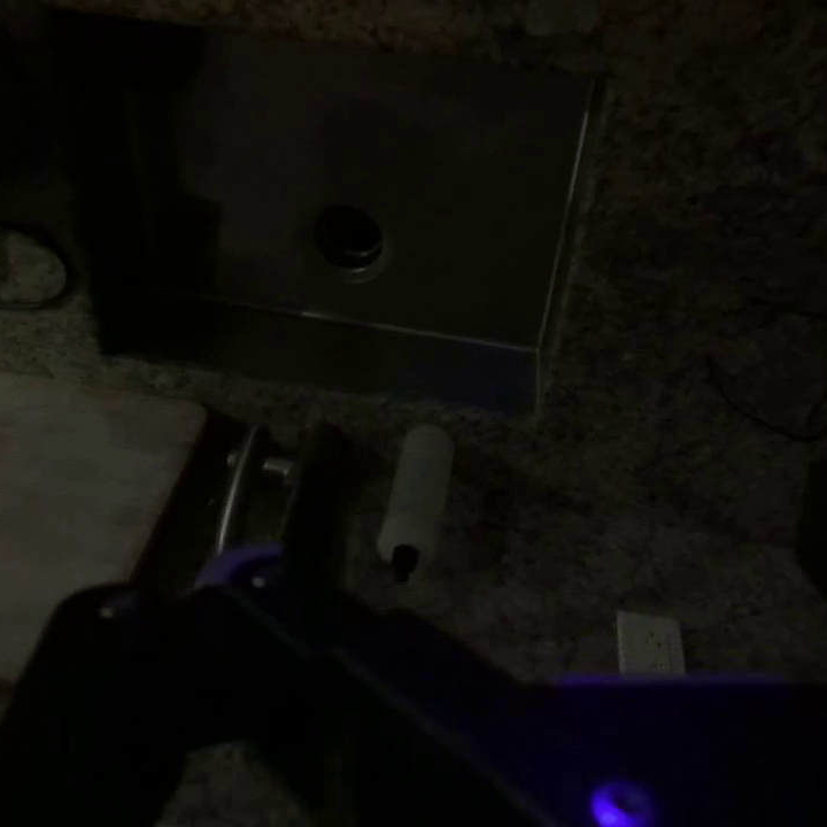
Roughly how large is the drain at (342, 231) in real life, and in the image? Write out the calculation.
True size ≈ 8.6 cm
Opposite edges: (323, 212), (373, 262)
Size in the image = √((373 - 323)² + (262 - 212)²) = 71 px
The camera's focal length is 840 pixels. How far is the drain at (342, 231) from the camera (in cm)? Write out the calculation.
Distance from the camera = focal length · true size / size in the image = 840 · 8.6 / 71 = 101.7 cm
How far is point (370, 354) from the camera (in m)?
1.053
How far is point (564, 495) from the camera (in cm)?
103.5
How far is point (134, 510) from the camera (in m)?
0.903
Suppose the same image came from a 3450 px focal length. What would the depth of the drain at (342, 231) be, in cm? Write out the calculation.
Distance from the camera = focal length · true size / size in the image = 3450 · 8.6 / 71 = 417.9 cm
